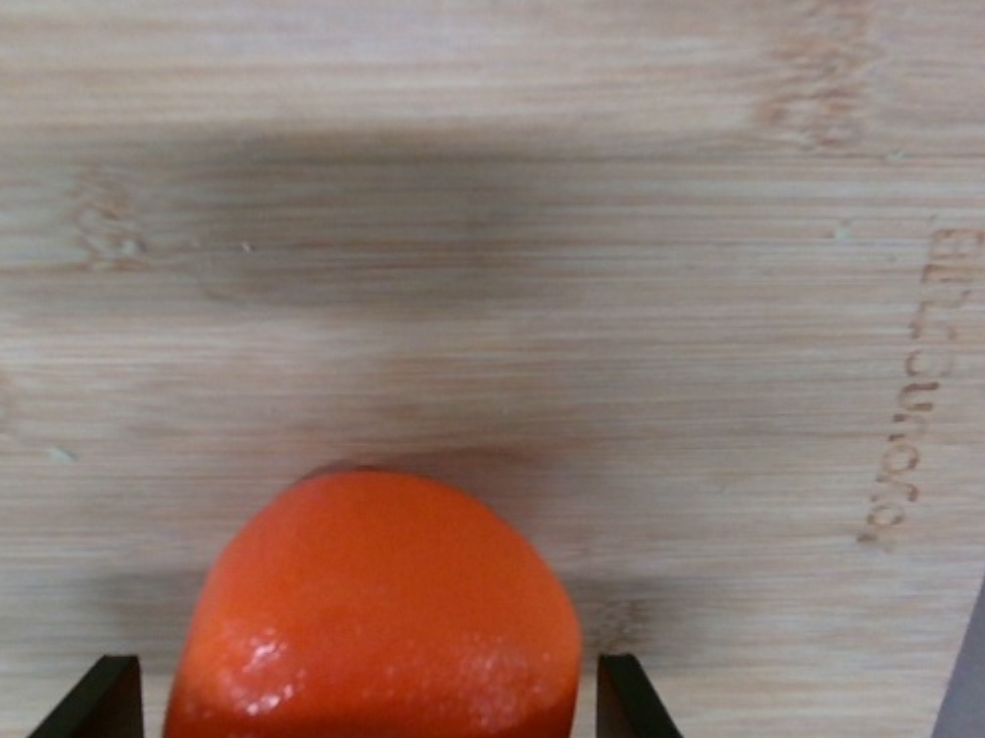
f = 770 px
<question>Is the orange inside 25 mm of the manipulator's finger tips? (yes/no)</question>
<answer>no</answer>
